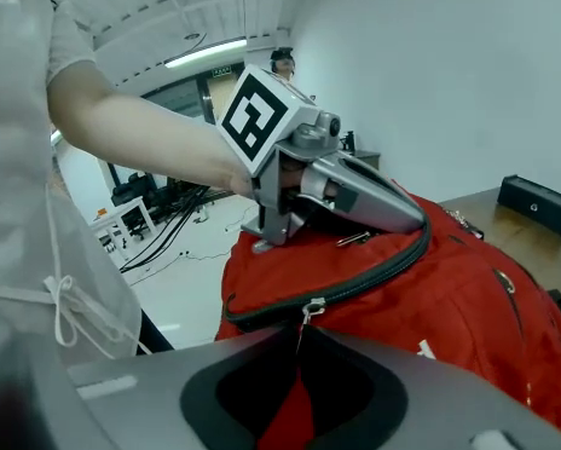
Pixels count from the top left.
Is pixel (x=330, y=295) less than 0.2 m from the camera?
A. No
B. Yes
B. Yes
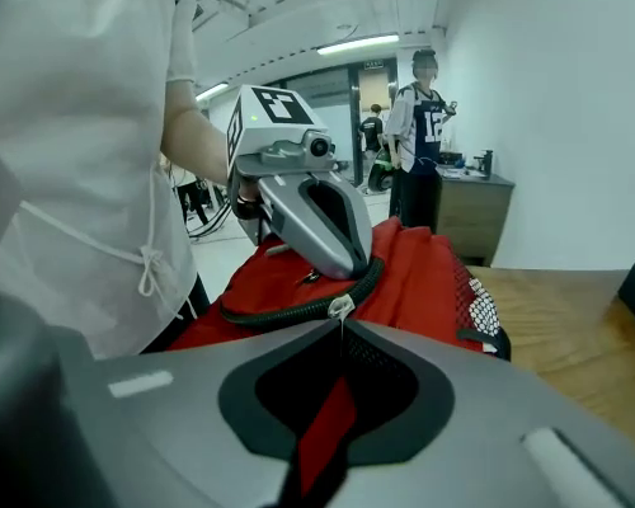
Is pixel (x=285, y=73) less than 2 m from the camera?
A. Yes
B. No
B. No
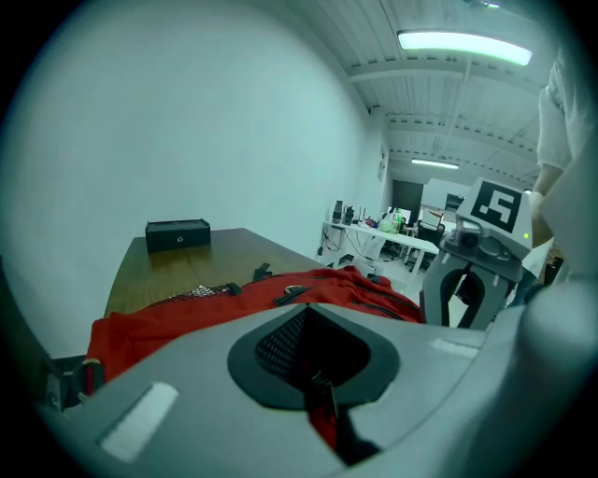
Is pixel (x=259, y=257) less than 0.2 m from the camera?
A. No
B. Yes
A. No
